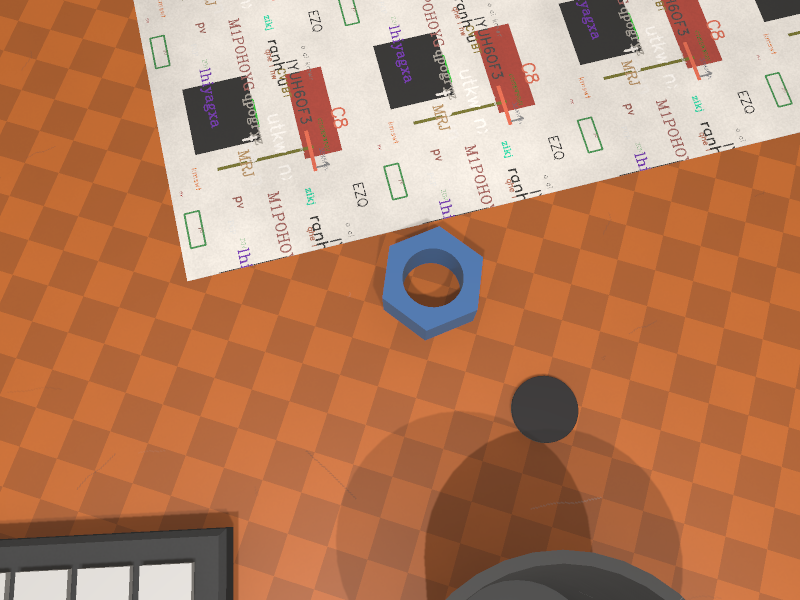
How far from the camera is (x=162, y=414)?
25.6cm

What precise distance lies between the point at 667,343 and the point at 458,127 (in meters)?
0.110

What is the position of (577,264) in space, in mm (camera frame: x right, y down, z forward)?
(64, -13, 268)

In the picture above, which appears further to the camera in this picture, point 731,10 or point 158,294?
point 731,10

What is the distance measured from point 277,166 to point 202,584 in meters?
0.147

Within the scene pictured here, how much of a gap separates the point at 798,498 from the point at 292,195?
8.06 inches

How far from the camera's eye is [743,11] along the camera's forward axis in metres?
0.294

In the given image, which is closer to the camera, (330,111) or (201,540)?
(201,540)

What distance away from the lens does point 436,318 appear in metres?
0.246

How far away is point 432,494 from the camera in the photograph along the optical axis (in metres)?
0.249

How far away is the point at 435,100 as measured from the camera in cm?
28.5

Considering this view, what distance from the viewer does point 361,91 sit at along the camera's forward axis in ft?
0.938

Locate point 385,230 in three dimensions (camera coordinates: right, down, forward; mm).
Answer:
(-5, -25, 272)

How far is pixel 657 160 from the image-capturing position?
27.8 centimetres

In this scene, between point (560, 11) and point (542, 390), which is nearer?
point (542, 390)

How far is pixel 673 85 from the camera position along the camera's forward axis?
286 millimetres

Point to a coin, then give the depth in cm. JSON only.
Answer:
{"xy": [544, 409], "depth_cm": 25.4}

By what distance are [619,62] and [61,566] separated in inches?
10.45
